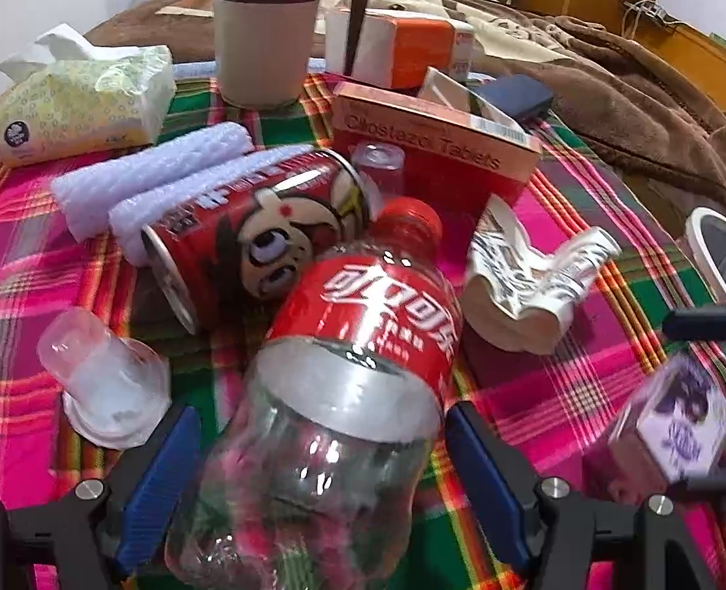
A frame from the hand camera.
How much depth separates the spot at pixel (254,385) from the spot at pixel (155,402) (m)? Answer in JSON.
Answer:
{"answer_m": 0.035}
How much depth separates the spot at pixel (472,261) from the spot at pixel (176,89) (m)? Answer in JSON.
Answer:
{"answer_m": 0.114}
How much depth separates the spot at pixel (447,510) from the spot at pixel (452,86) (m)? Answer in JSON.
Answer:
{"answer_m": 0.082}
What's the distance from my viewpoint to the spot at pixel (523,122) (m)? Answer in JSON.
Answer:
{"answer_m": 0.328}
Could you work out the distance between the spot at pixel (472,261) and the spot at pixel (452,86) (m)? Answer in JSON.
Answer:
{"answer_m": 0.115}
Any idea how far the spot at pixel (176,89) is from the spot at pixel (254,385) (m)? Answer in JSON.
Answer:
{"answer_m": 0.300}
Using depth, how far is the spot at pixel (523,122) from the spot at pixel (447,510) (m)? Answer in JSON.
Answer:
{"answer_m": 0.332}
